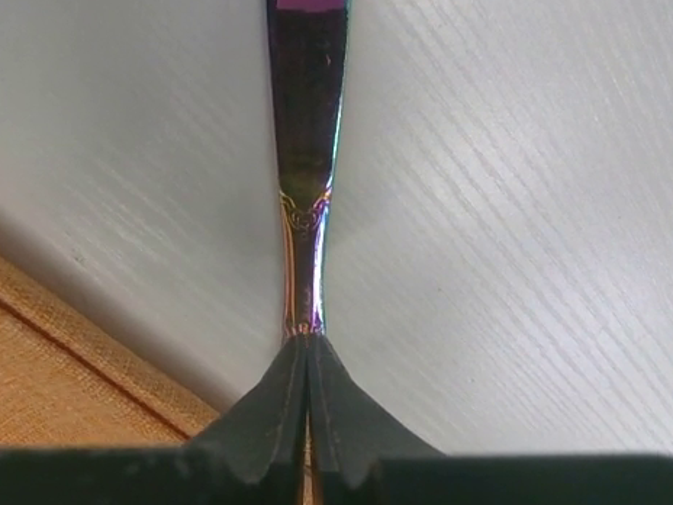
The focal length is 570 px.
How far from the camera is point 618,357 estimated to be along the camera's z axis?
0.610 feet

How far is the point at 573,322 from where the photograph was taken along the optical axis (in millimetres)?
179

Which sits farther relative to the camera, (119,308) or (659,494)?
(119,308)

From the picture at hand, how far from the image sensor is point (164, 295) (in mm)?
170

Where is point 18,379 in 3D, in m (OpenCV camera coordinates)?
(-0.102, 0.041, 0.174)

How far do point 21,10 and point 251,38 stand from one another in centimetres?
5.4

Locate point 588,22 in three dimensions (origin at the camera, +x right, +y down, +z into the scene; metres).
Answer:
(0.058, -0.053, 0.137)

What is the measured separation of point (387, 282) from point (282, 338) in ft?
0.126

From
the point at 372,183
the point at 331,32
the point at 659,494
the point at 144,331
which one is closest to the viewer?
the point at 659,494

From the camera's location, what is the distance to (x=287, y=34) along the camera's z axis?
13.3cm

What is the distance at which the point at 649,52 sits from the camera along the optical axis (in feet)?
0.461

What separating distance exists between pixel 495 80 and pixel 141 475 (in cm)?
13.3

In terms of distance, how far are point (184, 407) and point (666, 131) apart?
157 millimetres

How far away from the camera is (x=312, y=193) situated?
15.3cm

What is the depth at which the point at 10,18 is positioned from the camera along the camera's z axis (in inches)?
5.18

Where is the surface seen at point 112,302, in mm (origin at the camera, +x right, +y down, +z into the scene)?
(-69, 15, 171)

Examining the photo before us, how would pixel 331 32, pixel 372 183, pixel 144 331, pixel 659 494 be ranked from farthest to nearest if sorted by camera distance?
pixel 144 331, pixel 372 183, pixel 331 32, pixel 659 494

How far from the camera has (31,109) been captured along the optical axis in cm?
14.2

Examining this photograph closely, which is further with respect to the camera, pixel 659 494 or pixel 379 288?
pixel 379 288

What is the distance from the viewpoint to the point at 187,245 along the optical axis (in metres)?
0.162

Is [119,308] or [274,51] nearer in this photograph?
[274,51]

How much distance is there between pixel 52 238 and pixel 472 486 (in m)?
0.157

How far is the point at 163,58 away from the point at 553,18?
0.093m
